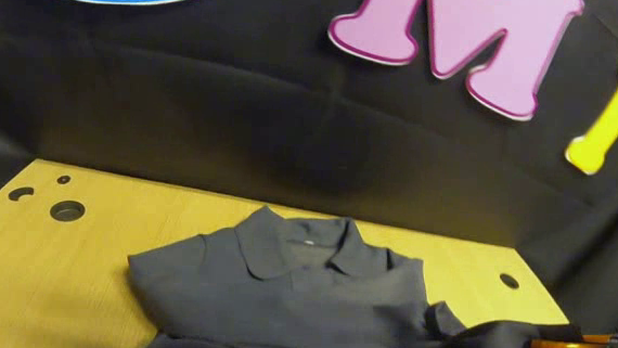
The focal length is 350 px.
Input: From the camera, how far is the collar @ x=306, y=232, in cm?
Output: 52.9 centimetres
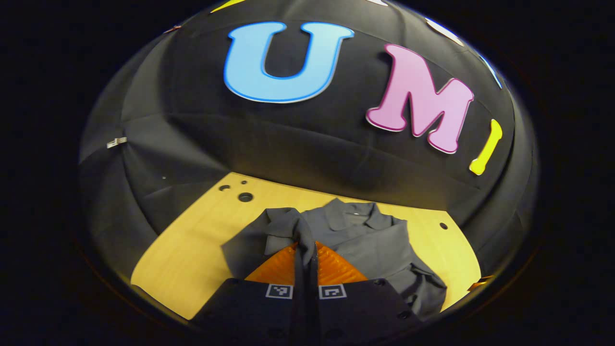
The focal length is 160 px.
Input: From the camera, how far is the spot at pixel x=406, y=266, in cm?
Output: 27.0 centimetres
